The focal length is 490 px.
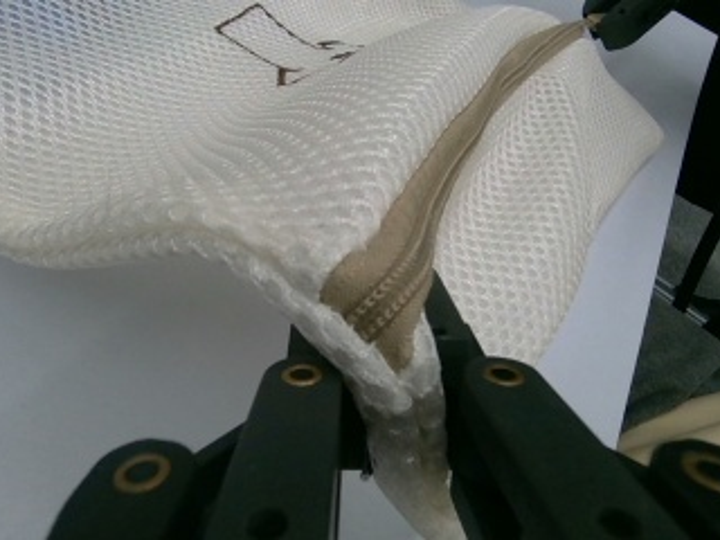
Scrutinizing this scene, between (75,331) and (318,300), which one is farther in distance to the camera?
(75,331)

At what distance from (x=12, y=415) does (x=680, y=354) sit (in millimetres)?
313

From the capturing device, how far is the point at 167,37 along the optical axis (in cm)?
18.1

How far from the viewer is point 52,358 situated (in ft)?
0.41

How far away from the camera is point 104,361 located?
0.13 metres

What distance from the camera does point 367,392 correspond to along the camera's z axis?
7.5 centimetres

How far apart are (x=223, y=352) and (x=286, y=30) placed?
154mm

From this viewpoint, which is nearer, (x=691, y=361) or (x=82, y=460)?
(x=82, y=460)

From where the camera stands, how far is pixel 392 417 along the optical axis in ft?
0.25

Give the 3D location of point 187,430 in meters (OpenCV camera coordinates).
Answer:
(-0.046, 0.043, 0.127)

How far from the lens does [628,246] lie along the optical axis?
24.2 cm

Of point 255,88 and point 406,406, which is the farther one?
point 255,88

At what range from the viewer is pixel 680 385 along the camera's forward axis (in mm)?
273

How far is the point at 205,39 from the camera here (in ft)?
0.62

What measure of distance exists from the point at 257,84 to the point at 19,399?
135 mm

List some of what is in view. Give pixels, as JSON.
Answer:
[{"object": "tan zipper", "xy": [410, 239]}]

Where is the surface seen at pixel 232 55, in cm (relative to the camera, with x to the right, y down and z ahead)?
(-5.1, -8.6, 19.1)
